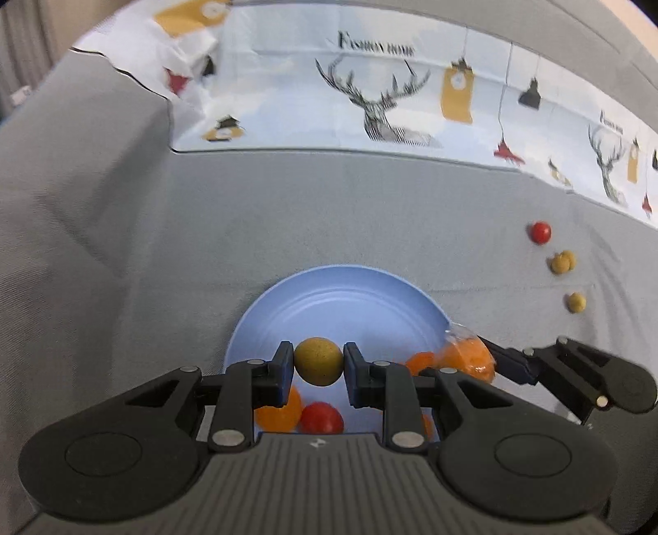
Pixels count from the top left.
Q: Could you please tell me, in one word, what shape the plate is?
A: Round
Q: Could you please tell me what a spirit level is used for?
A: Checking whether a surface is level
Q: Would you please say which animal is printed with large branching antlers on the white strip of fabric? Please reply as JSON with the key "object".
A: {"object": "deer"}
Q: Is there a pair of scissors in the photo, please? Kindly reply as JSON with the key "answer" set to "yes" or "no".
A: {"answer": "no"}
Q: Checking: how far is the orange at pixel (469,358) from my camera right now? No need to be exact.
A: 16 cm
